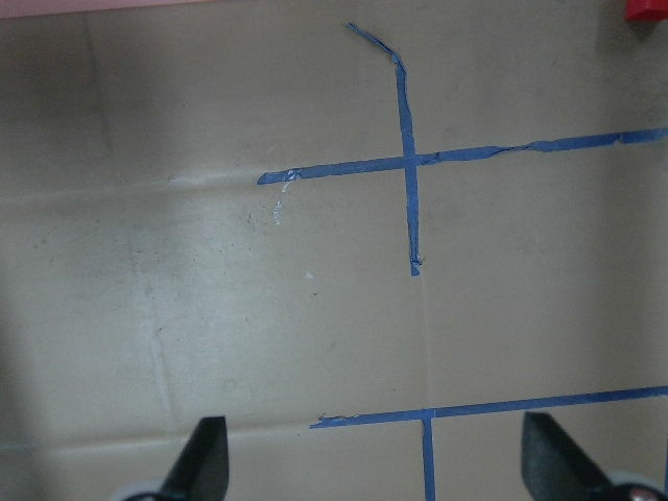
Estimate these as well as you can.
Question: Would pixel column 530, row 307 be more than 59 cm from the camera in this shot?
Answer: no

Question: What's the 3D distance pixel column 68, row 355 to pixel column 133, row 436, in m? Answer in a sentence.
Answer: The real-world distance between pixel column 68, row 355 and pixel column 133, row 436 is approximately 0.101 m.

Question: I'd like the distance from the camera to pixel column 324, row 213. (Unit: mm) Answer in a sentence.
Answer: The camera sees pixel column 324, row 213 at a depth of 424 mm.

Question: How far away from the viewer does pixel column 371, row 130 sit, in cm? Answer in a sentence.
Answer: Along the camera's viewing axis, pixel column 371, row 130 is 40.9 cm out.

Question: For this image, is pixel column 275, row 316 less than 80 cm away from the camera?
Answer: yes

